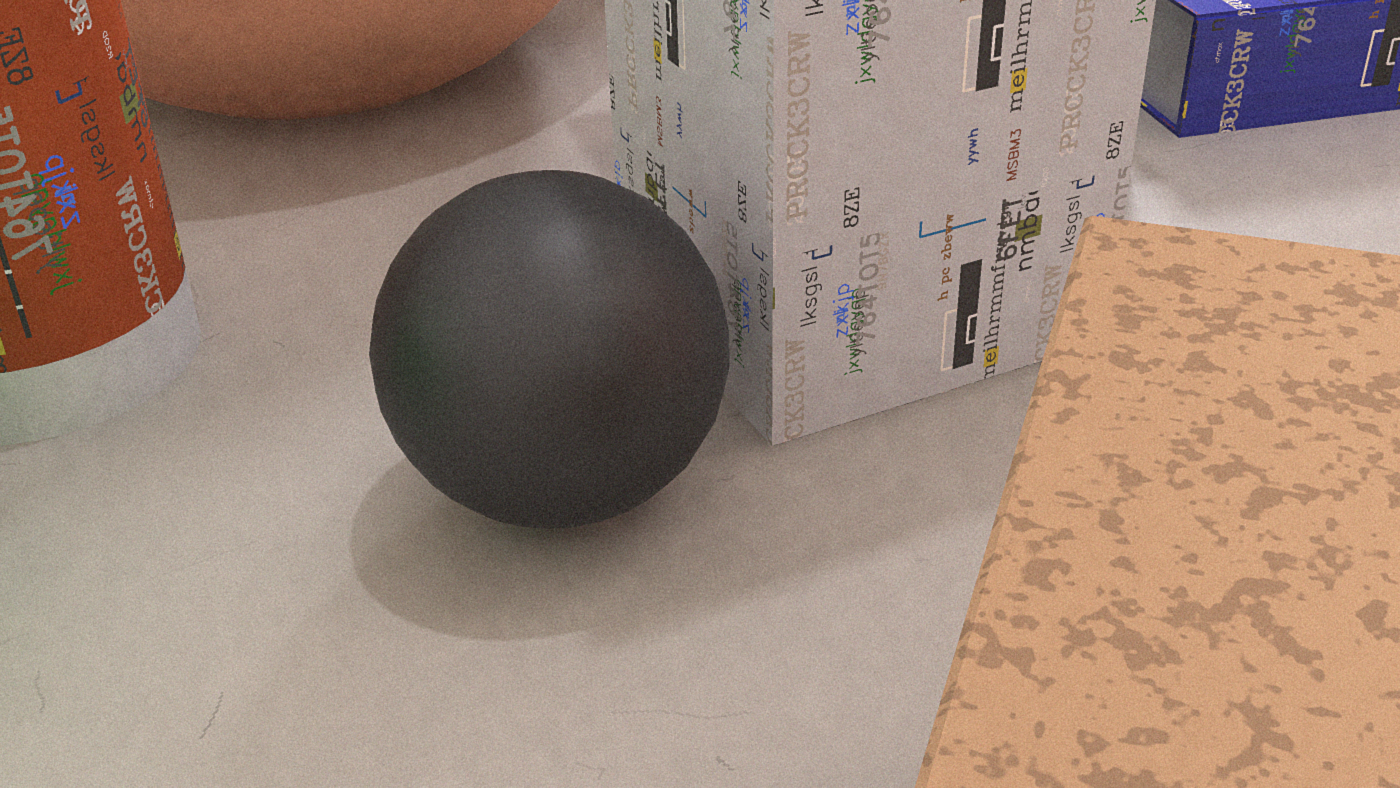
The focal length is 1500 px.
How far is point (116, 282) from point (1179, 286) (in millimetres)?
194

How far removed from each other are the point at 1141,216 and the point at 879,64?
12.4cm

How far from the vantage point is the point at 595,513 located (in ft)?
0.752

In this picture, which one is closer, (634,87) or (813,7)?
(813,7)

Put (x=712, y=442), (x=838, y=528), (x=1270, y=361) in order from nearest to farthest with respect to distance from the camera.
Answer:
(x=1270, y=361) < (x=838, y=528) < (x=712, y=442)

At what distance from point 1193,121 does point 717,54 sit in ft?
0.565

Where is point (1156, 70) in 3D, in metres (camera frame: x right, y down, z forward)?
(0.115, -0.081, 0.378)

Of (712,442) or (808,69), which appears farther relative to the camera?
(712,442)

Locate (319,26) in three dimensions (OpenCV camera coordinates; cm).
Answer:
(-8.5, -8.2, 33.6)

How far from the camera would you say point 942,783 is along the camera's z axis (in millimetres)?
94

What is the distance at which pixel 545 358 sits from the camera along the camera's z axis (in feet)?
0.693

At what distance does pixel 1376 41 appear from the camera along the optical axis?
366 mm

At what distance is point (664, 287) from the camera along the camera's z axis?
0.220 meters

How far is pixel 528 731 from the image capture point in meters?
0.210

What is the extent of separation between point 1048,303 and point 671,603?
0.316ft

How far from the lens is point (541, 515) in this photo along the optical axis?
0.227 m

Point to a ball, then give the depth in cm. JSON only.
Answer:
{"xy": [549, 349], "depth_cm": 21.1}

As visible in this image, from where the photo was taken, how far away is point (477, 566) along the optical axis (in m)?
0.240
